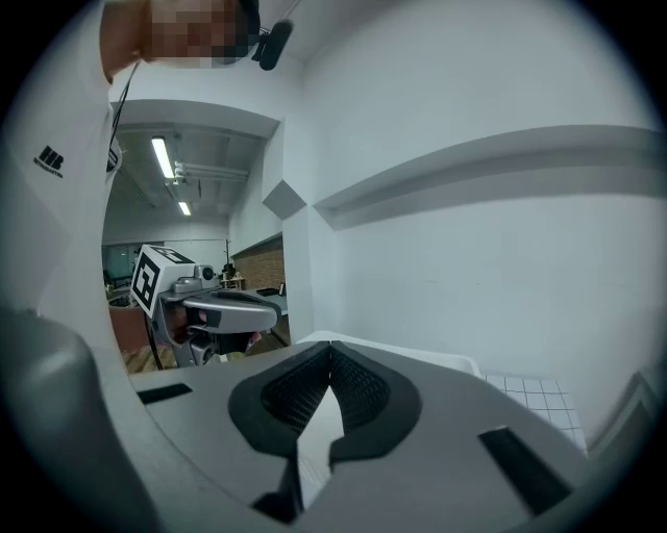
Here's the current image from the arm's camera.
Compute the norm of the vector from pixel (203, 321) to pixel (229, 186).
(A) 111.6 inches (B) 174.0 inches
=> B
Given pixel (319, 200) and pixel (198, 327), return the one closer to the camera.
(A) pixel (198, 327) (B) pixel (319, 200)
=> A
Which is the more distant of pixel (229, 186) and pixel (240, 312)?
(A) pixel (240, 312) (B) pixel (229, 186)
=> B
